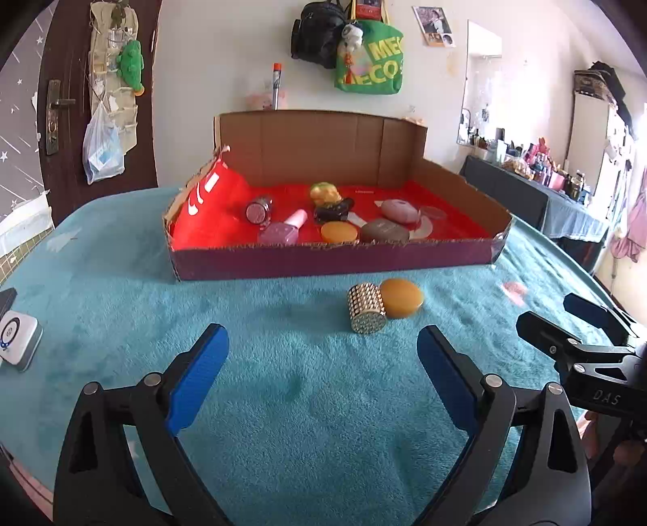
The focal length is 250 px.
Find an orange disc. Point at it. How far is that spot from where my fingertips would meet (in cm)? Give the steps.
Where the fingertips would meet: at (320, 323), depth: about 13.1 cm
Orange disc: at (339, 231), depth: about 25.4 cm
Ahead = object depth - fingertip depth = 25.4 - 13.1 = 12.3 cm
Right of the fingertips: about 1.9 cm
Down from the fingertips: about -6.2 cm
Distance = sqrt(ahead^2 + right^2 + down^2) = sqrt(12.3^2 + 1.9^2 + (-6.2)^2) = 13.9 cm
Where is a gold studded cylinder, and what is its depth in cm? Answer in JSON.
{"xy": [367, 308], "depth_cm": 16.3}
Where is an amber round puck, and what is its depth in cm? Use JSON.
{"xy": [401, 298], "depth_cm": 18.3}
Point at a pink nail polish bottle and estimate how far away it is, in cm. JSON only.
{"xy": [285, 228], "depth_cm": 24.7}
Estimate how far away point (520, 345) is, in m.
0.156
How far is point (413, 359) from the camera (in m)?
0.154
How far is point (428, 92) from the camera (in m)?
1.046
